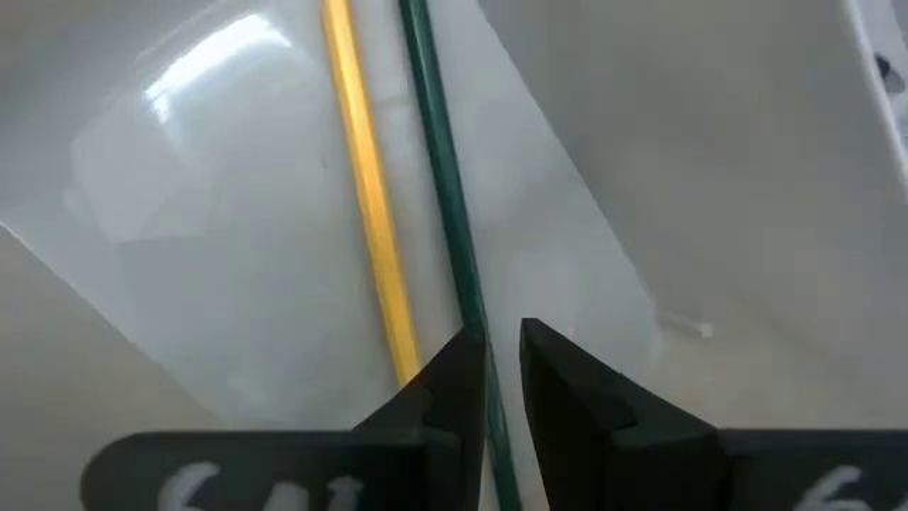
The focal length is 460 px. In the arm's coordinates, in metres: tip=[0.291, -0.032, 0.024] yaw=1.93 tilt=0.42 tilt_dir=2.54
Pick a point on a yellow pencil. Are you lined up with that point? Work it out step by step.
Yellow pencil: at (386, 288)
Spot straight below the gripper: (461, 315)
Error right in the image: about -0.022 m
Error up in the image: about 0.009 m
Image right, in the arm's axes = (cos(yaw), sin(yaw)) = (cos(1.93), sin(1.93)) = (-0.352, 0.936)
Image up, in the arm's axes = (-sin(yaw), cos(yaw)) = (-0.936, -0.352)
Move = error right * image right + error up * image up = -0.022 * (-0.352, 0.936) + 0.009 * (-0.936, -0.352) = (-0.001, -0.024) m
Target = tip + move = (0.291, -0.032) + (-0.001, -0.024) = (0.290, -0.056) m
Length of the move = sqrt((-0.001)^2 + (-0.024)^2) = 0.024 m
Lined up (within 0.02 m)? 0.024 >= 0.02, so no
